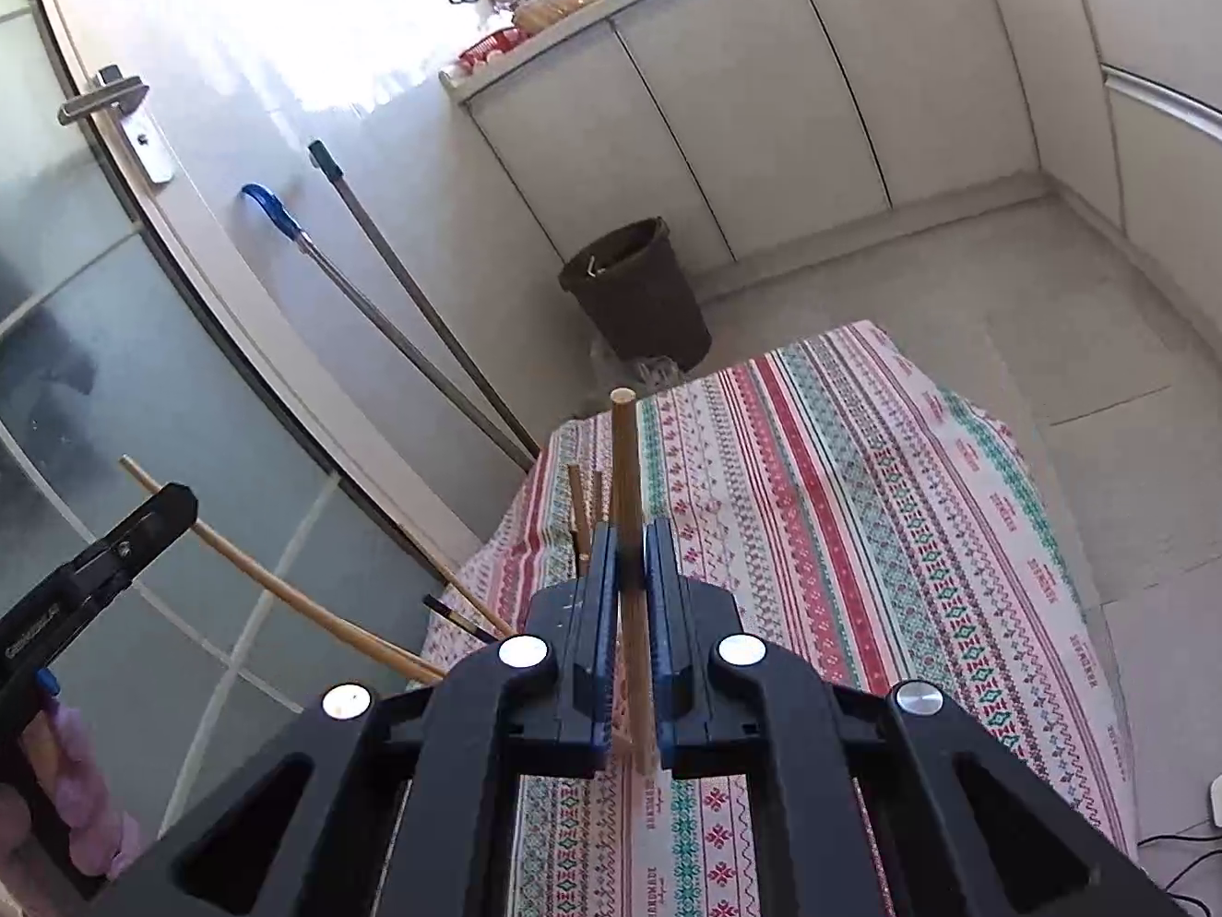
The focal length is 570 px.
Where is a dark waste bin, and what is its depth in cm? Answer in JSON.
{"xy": [629, 281], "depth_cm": 109.5}
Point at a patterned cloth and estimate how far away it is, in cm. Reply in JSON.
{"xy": [870, 518], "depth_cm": 43.3}
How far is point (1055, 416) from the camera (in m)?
0.67
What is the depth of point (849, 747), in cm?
6.2
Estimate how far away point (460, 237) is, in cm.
106.2
